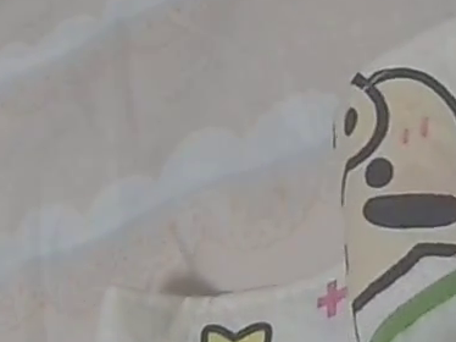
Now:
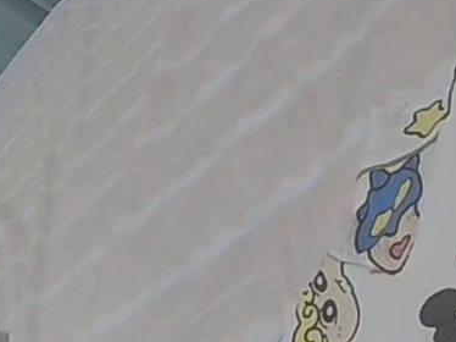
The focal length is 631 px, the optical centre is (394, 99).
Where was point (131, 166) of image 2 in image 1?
out of view
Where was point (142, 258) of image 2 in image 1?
out of view
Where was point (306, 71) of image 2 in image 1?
out of view
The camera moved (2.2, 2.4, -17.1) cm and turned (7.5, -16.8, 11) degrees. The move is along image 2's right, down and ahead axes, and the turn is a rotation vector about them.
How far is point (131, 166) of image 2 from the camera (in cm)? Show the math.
Same point in image 1: out of view, so can't triangulate
Depth ≈ 51.5 cm
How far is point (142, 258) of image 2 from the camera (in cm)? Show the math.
Same point in image 1: out of view, so can't triangulate
Depth ≈ 42.7 cm
